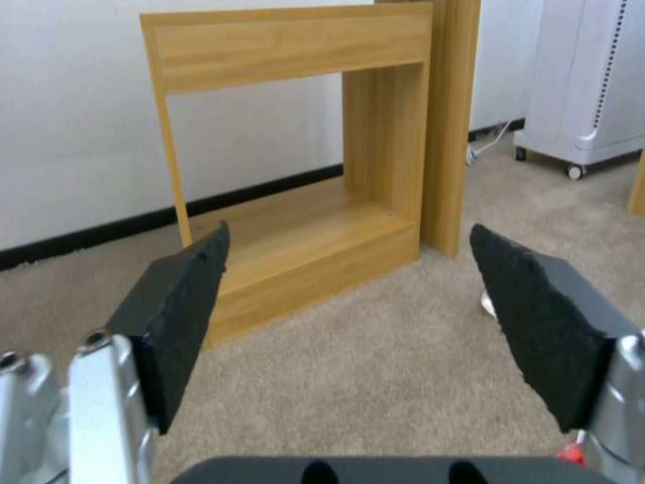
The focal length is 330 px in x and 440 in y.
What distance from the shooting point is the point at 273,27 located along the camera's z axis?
582 mm

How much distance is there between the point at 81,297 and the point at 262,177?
679mm

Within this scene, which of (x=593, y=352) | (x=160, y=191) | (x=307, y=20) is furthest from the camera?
(x=160, y=191)

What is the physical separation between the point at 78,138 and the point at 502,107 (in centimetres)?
203.3

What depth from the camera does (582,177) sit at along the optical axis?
1.317 meters

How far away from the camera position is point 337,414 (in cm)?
56.3

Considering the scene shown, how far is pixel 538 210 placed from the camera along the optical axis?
3.666ft

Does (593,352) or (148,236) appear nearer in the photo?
(593,352)

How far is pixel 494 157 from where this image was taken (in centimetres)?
159.8

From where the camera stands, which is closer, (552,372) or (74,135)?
(552,372)

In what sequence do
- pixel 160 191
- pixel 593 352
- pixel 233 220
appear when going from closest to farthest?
pixel 593 352 → pixel 233 220 → pixel 160 191

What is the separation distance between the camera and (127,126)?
1074 millimetres

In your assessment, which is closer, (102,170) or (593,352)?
(593,352)

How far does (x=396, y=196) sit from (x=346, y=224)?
15.6 centimetres

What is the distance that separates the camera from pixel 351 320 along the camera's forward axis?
745 millimetres

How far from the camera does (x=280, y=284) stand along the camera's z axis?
2.425 feet

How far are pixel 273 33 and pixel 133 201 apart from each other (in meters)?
0.820

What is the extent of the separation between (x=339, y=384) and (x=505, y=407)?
0.942ft

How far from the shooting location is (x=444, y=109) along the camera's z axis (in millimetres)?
819

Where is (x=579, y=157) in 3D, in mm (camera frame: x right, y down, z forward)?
(1016, -249, 1276)

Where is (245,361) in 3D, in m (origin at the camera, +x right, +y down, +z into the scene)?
(-0.158, 0.184, 0.671)

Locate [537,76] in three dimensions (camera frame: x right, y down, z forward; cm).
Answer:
(90.5, -52.3, 136.0)

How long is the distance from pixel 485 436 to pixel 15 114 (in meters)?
1.326
